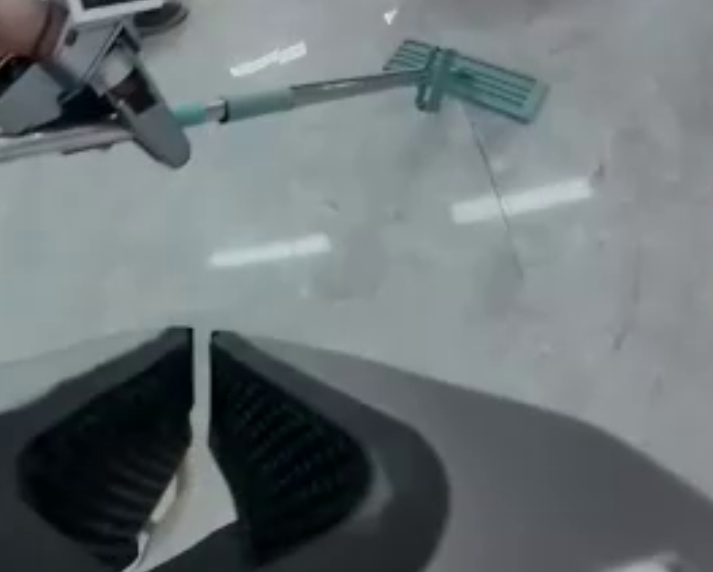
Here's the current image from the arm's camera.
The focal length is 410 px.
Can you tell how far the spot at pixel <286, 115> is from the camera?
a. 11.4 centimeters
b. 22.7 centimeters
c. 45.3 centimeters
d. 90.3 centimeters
d.
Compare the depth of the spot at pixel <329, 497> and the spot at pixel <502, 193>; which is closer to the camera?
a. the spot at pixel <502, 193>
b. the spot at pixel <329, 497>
b.
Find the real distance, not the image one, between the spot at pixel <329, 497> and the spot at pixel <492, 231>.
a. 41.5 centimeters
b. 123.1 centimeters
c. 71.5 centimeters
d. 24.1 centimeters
c.
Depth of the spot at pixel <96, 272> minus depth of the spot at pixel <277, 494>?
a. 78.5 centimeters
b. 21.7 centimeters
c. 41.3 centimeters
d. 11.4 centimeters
a.
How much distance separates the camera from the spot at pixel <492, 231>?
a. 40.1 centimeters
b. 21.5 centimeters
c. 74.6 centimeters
c.
